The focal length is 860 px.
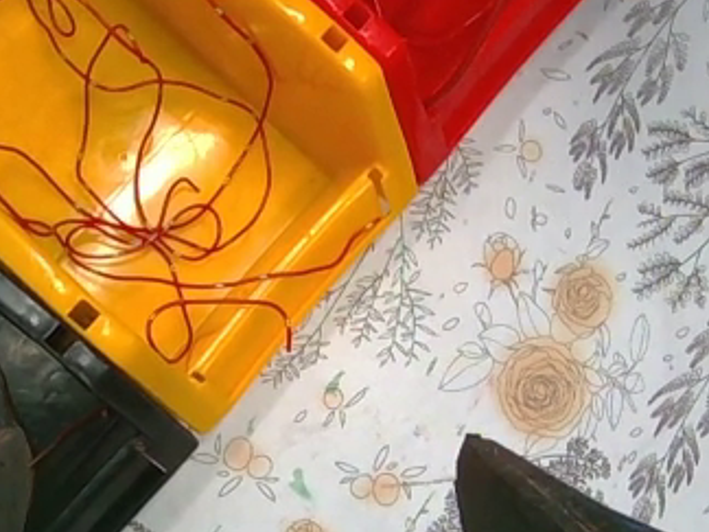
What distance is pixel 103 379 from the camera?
24.0 cm

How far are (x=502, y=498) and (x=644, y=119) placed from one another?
29.7 cm

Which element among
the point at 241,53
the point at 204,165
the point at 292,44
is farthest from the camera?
the point at 204,165

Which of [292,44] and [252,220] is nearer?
[292,44]

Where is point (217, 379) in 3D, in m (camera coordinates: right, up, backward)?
(-0.045, -0.038, -0.281)

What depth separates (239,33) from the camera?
0.28 metres

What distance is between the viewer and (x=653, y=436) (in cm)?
37.2

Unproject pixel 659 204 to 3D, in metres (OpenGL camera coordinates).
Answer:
(0.128, 0.025, -0.386)

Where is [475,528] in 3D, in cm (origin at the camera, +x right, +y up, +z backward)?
(2.0, -4.2, -13.8)

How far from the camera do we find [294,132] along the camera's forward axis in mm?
323

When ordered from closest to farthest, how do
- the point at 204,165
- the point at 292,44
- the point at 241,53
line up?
the point at 292,44 < the point at 241,53 < the point at 204,165

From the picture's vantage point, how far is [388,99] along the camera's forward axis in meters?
0.28

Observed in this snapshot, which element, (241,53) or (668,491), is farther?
(668,491)

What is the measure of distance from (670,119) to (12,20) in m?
0.27

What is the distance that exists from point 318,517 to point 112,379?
12.1 centimetres

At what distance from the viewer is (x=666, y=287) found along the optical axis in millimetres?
382

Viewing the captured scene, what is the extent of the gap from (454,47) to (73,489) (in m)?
0.20

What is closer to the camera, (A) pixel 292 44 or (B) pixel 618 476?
(A) pixel 292 44

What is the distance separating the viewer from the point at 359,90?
0.27 m

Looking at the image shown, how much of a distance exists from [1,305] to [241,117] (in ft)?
0.42

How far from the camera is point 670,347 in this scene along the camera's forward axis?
1.245ft

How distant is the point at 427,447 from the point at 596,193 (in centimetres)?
12.9

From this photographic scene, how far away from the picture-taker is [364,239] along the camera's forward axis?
0.31m
